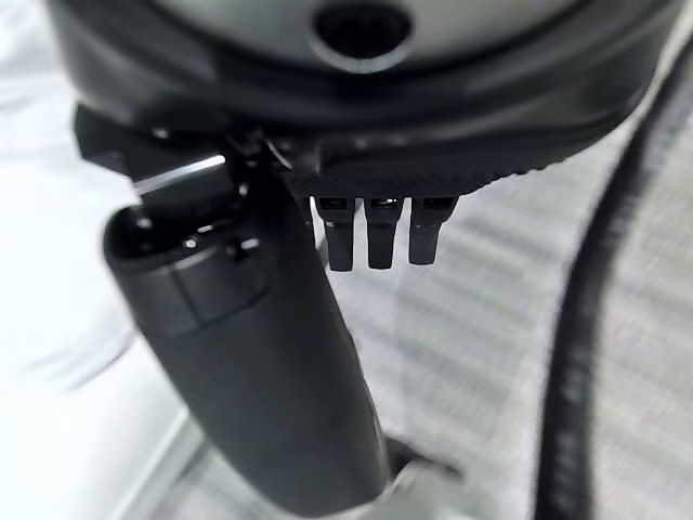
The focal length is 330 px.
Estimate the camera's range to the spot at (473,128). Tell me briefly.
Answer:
The spot at (473,128) appears at a camera distance of 2.4 in.
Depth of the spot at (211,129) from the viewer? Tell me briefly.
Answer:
From the viewpoint of this photo, the spot at (211,129) is 2.4 in away.
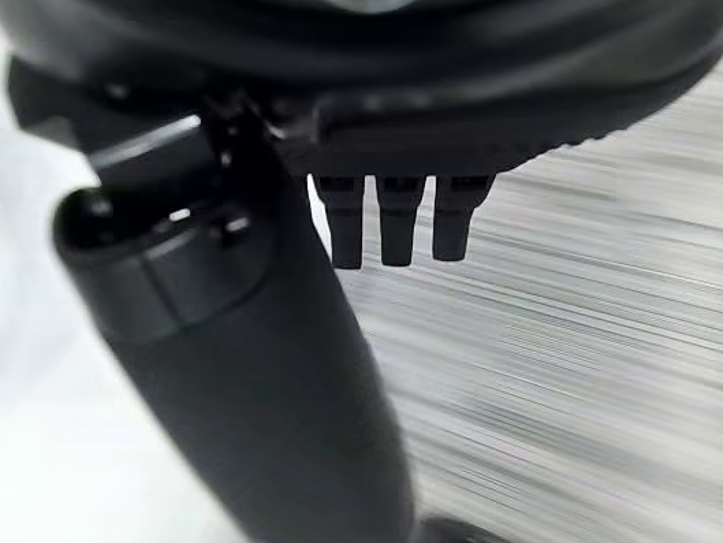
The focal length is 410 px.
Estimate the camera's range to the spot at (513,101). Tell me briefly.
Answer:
The spot at (513,101) appears at a camera distance of 2.5 in.
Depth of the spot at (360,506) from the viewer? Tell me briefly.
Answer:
From the viewpoint of this photo, the spot at (360,506) is 4.3 in away.
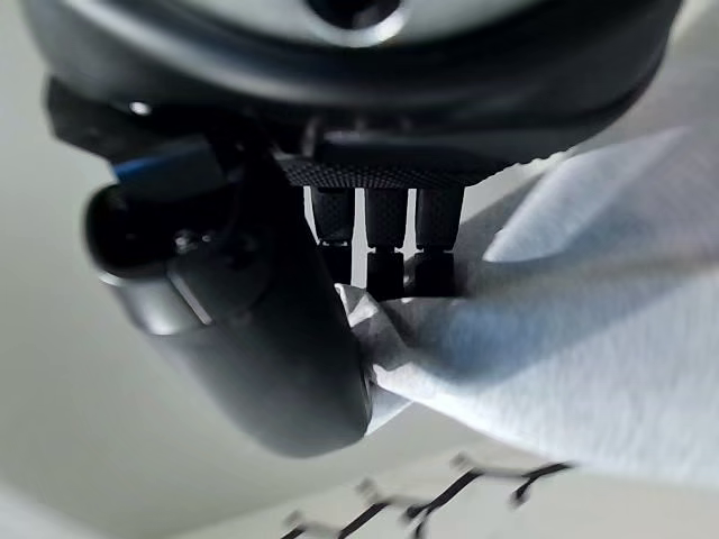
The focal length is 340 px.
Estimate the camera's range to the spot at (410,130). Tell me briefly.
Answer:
The spot at (410,130) appears at a camera distance of 2.4 in.
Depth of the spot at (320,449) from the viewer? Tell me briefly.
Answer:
From the viewpoint of this photo, the spot at (320,449) is 4.0 in away.
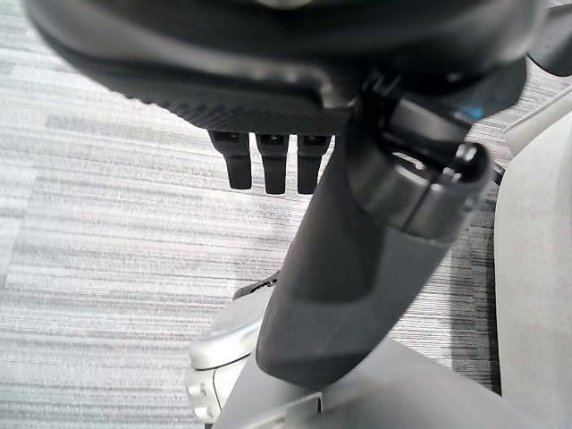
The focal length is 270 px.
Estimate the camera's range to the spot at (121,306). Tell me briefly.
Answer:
The spot at (121,306) appears at a camera distance of 18.5 in.
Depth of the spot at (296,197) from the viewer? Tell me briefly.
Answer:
From the viewpoint of this photo, the spot at (296,197) is 21.9 in away.
